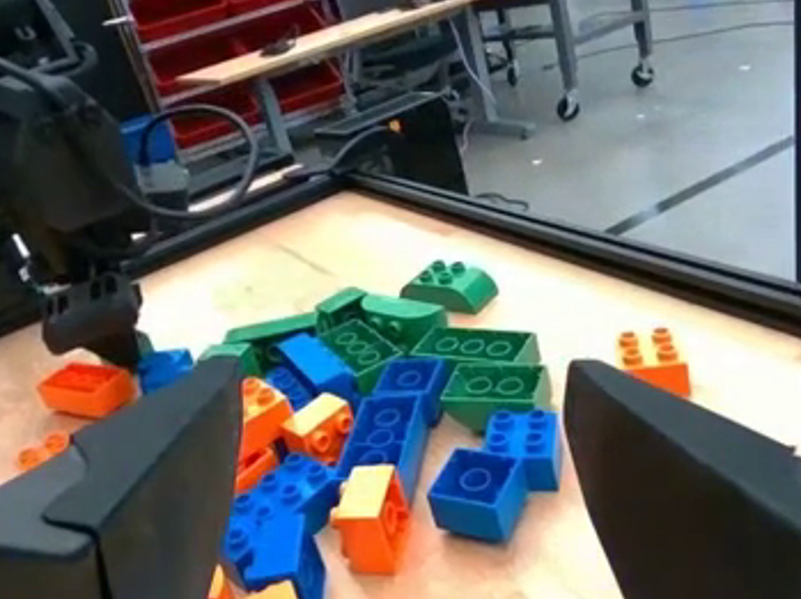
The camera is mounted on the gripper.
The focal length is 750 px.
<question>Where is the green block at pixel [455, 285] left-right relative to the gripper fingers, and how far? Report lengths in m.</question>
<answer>Right 0.064m</answer>
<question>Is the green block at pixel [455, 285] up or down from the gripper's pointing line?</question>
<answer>Down</answer>
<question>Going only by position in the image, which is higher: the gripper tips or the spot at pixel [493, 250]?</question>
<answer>The spot at pixel [493, 250]</answer>
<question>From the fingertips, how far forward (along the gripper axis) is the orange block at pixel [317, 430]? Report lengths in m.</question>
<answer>0.219m</answer>
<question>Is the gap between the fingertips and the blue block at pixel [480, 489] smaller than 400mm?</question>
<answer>Yes</answer>
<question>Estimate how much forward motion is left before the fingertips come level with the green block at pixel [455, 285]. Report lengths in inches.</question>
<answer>14.4in</answer>
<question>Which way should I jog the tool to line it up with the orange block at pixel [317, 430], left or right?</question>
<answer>Left</answer>
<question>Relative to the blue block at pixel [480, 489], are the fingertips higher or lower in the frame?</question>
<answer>Higher</answer>
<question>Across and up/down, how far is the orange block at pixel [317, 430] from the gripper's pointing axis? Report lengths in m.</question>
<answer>Left 0.024m, then down 0.154m</answer>
